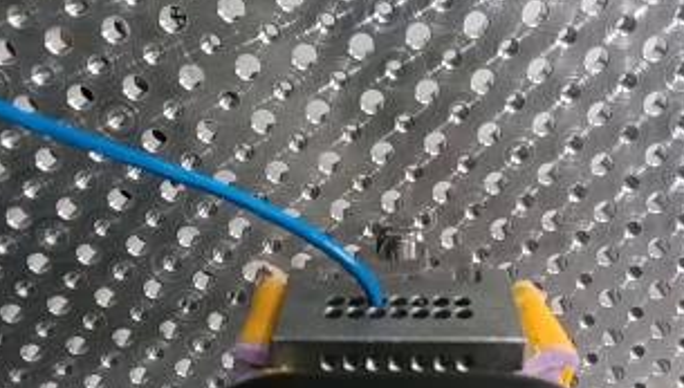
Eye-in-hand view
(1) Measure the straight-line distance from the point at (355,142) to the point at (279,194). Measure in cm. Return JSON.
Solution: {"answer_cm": 3.6}
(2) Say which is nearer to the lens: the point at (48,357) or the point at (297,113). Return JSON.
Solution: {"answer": "point at (297,113)"}
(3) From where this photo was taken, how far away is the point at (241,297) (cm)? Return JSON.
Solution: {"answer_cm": 27.8}
